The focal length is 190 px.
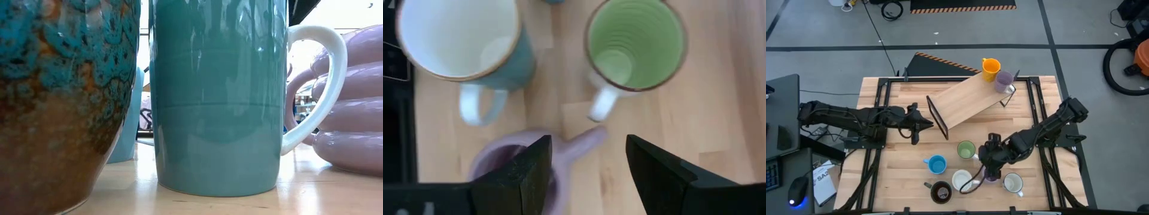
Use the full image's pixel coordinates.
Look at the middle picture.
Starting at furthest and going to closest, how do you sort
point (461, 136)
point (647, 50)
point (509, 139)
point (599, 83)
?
point (461, 136) > point (647, 50) > point (599, 83) > point (509, 139)

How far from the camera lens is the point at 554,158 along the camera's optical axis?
6.15 inches

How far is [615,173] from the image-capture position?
0.851 feet

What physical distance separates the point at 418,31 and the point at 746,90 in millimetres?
382

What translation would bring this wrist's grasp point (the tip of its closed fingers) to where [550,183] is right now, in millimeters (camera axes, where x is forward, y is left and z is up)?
(47, 29, -42)

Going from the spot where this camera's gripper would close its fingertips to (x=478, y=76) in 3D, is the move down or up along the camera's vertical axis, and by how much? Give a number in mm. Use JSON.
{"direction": "up", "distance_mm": 43}

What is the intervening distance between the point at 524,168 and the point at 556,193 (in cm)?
9.9

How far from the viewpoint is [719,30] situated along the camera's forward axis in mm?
274

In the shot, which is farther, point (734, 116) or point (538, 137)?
point (734, 116)

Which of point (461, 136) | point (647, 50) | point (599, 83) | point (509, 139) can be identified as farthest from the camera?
point (461, 136)

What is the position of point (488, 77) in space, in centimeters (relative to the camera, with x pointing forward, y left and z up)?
(15.6, 6.8, 2.5)

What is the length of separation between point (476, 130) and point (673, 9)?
261 millimetres

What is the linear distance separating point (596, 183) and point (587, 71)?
0.151m

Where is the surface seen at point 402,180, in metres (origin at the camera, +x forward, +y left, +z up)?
(0.249, 0.220, -0.093)

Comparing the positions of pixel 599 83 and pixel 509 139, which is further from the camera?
pixel 599 83

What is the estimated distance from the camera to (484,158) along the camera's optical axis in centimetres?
15.5

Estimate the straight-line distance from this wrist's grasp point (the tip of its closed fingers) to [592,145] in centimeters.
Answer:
6.5

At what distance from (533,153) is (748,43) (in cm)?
34.7

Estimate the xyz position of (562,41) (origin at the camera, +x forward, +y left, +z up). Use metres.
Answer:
(0.269, 0.014, 0.094)

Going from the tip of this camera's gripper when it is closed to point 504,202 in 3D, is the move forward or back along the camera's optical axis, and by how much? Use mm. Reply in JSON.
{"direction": "back", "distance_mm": 61}

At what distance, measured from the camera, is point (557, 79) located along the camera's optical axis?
26.6 centimetres

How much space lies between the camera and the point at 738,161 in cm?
26.4

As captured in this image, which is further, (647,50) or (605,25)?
(647,50)

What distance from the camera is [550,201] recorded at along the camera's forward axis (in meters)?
0.155

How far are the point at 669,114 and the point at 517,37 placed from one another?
0.720ft

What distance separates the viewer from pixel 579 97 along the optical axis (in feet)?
0.868

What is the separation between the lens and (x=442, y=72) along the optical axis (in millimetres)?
143
